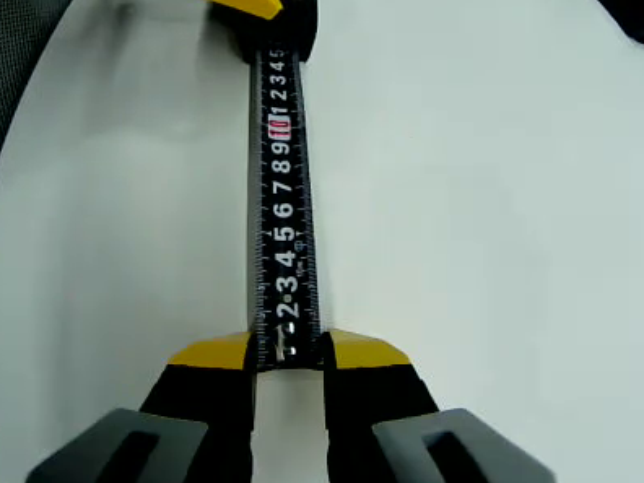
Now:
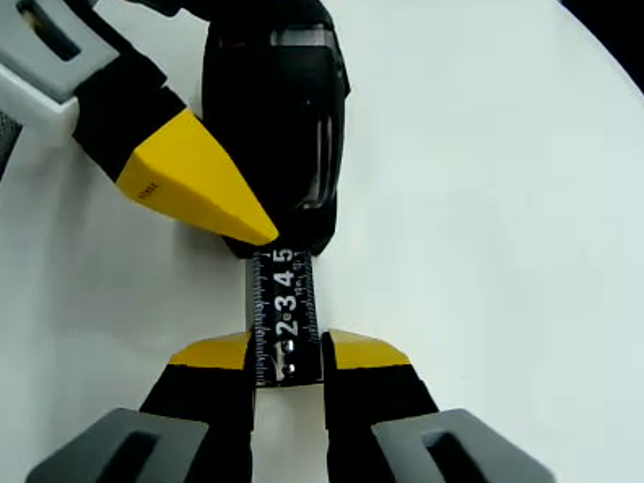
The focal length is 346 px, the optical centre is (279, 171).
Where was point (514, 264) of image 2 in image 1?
[471, 89]
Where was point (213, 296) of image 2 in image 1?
[226, 91]
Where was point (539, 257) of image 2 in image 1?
[494, 90]
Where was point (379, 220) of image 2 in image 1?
[355, 47]
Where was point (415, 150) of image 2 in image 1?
[385, 10]
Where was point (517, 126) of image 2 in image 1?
[476, 7]
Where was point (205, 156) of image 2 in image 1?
out of view
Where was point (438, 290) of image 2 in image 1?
[404, 94]
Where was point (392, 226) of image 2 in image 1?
[366, 51]
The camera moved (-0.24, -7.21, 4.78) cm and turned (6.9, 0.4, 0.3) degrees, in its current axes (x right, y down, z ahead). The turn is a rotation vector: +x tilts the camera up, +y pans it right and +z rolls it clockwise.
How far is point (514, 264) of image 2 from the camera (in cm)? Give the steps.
Same point in image 1: (471, 89)
Lens distortion: too large to triangulate
Depth ~ 13.5 cm
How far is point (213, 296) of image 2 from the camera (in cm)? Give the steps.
Same point in image 1: (226, 91)
Lens distortion: too large to triangulate
Depth ~ 13.5 cm
